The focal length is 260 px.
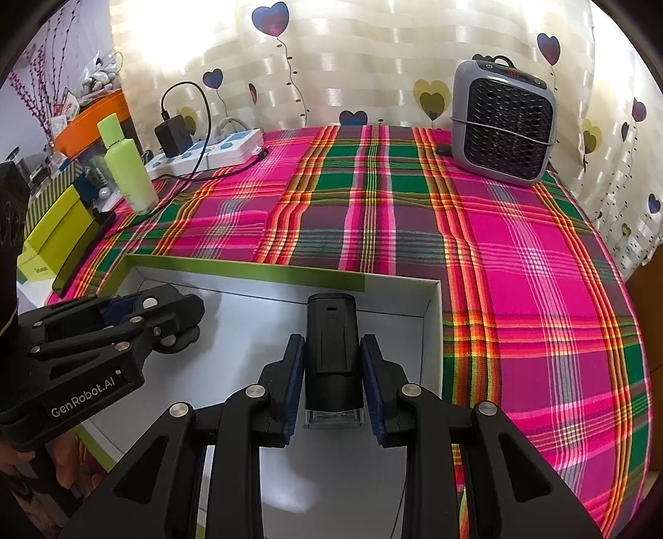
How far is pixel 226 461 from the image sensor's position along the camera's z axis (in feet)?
0.157

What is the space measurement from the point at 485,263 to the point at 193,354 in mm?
211

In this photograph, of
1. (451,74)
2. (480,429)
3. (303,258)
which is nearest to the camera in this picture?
(480,429)

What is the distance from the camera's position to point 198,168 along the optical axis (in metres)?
0.316

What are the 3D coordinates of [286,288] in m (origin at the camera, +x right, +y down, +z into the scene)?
(-0.025, 0.006, 0.148)

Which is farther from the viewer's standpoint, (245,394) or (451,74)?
(451,74)

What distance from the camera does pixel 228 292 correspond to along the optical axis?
168 mm

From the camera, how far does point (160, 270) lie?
17.1cm

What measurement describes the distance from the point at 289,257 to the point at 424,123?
355 millimetres

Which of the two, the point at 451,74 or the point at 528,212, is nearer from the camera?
the point at 528,212

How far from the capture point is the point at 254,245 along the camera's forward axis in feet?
0.655

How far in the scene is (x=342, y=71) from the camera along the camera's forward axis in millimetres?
304

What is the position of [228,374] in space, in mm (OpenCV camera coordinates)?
(-60, 56, 135)

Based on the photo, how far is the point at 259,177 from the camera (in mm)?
272

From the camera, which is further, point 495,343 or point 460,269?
point 460,269

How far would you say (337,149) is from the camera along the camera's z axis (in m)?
0.297

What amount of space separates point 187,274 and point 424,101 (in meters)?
0.423

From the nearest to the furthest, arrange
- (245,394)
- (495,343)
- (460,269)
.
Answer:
(245,394)
(495,343)
(460,269)

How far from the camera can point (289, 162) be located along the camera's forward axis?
0.947 ft

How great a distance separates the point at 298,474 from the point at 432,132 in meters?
0.418

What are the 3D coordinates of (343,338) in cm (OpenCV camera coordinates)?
(0.6, 2.7, 11.3)

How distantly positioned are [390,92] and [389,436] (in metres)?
0.446

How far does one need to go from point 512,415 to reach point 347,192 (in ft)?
0.716
